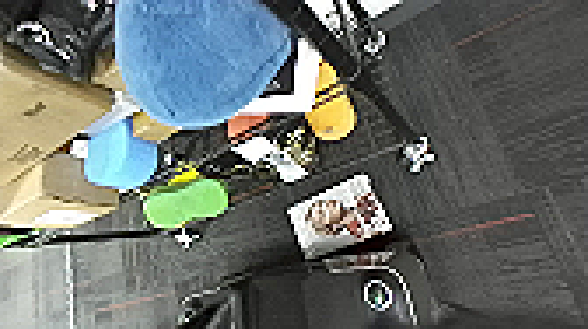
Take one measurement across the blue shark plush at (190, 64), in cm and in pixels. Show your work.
Physical size: about 13.6 cm
Edge pixels: (120, 64), (281, 64)
Size in pixels = 281 - 120 = 161 px
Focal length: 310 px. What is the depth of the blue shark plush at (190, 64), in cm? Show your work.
Depth = focal length * physical size / size in pixels = 310 * 13.6 / 161 = 26.2 cm
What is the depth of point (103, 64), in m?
0.415
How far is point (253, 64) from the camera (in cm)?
26.7
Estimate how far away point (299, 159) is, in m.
0.684
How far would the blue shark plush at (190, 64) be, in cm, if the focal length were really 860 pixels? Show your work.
Depth = focal length * physical size / size in pixels = 860 * 13.6 / 161 = 72.6 cm
